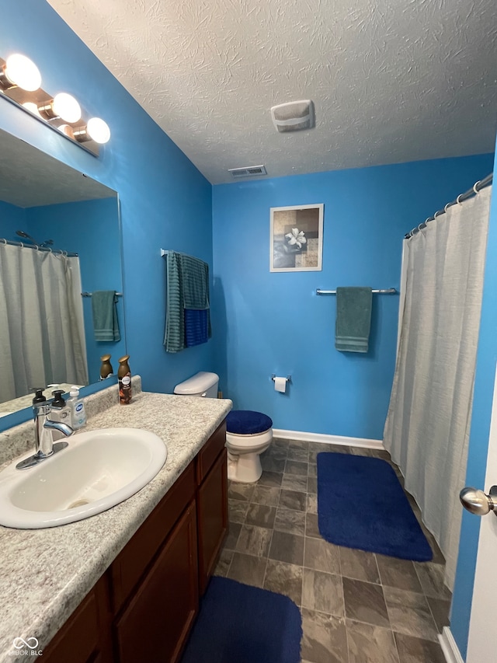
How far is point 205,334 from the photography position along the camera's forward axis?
216cm

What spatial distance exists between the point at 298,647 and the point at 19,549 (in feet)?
3.71

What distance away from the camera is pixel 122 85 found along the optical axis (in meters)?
1.34

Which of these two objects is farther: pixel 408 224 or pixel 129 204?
pixel 408 224

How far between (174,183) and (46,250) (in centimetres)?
113

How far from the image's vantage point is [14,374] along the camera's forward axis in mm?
921

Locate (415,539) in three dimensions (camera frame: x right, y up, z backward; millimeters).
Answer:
(929, -1155, -1456)

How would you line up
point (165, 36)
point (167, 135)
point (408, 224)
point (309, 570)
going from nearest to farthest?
point (165, 36), point (309, 570), point (167, 135), point (408, 224)

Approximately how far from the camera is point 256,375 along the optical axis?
2.55 meters

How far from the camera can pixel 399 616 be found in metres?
1.12

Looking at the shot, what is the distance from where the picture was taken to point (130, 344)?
146 cm

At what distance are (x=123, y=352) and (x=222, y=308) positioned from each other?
4.19 ft

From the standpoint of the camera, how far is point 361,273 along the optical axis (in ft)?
7.30

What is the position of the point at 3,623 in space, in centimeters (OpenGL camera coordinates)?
(-38, -45, -41)

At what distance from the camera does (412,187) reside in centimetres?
207

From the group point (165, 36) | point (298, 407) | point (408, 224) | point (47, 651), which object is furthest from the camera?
point (298, 407)

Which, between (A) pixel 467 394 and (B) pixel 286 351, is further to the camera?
(B) pixel 286 351

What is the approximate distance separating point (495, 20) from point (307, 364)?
2107 mm

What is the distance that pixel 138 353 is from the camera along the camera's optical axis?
1.53 m

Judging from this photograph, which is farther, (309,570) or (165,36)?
(309,570)

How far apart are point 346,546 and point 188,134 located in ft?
8.68

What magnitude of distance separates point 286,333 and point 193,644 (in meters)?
1.94

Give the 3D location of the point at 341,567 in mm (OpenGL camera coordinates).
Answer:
(470, -1191, -1328)
